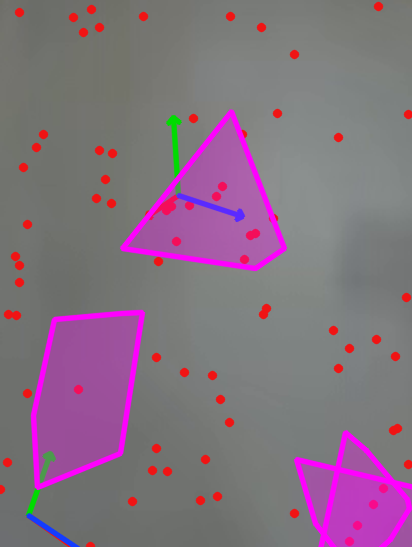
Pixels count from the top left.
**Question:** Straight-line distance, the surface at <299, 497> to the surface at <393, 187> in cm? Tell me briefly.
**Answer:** About 13.9 centimeters apart.

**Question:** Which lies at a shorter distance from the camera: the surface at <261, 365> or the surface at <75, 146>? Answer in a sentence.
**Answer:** The surface at <261, 365> is closest.

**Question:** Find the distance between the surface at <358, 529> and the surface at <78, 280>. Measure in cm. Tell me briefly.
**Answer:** Roughly 17.0 centimeters in a straight line.

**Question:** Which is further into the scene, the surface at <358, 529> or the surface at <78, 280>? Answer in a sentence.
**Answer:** The surface at <78, 280> is the more distant one.

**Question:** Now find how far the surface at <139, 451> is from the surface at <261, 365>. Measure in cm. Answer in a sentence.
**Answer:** They're about 6.4 centimeters apart.

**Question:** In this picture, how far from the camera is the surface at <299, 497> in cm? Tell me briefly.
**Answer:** Roughly 32.7 centimeters.

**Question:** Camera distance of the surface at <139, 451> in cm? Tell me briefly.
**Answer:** Estimated at 35.4 centimeters.

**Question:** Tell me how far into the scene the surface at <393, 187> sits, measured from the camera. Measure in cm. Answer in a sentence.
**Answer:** The camera is 34.8 centimeters from the surface at <393, 187>.

